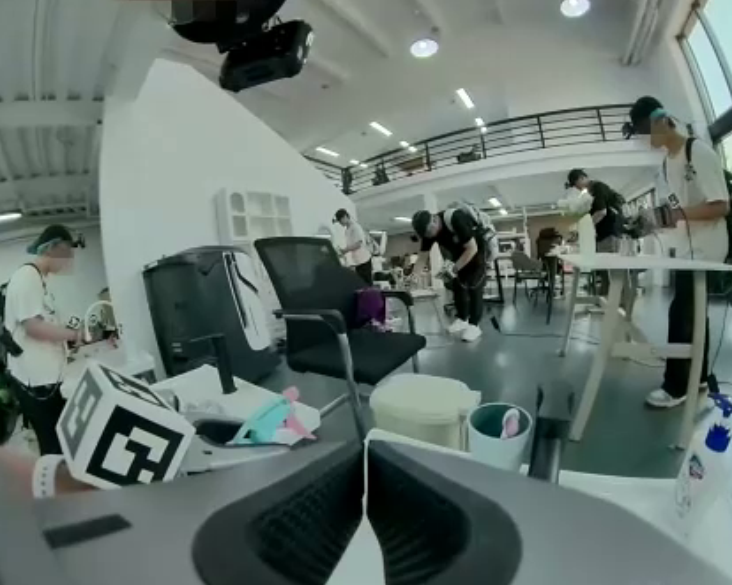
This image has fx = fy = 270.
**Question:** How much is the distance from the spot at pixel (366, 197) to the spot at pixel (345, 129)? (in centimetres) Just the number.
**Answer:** 237

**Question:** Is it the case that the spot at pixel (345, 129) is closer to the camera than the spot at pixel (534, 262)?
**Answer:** no

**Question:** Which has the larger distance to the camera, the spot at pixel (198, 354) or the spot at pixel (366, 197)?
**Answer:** spot at pixel (366, 197)

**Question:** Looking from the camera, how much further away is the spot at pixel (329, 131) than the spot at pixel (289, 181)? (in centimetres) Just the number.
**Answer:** 332

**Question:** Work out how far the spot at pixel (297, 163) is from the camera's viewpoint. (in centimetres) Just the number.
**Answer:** 384

